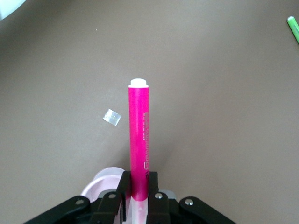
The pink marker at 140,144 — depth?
The pink marker at 140,144 appears at a camera distance of 0.144 m.
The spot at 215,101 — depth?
The spot at 215,101 appears at a camera distance of 0.393 m.
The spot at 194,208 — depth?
The spot at 194,208 appears at a camera distance of 0.102 m.
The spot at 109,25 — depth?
The spot at 109,25 appears at a camera distance of 0.373 m.
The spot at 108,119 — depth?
The spot at 108,119 appears at a camera distance of 0.348 m.
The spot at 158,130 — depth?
The spot at 158,130 appears at a camera distance of 0.363 m.
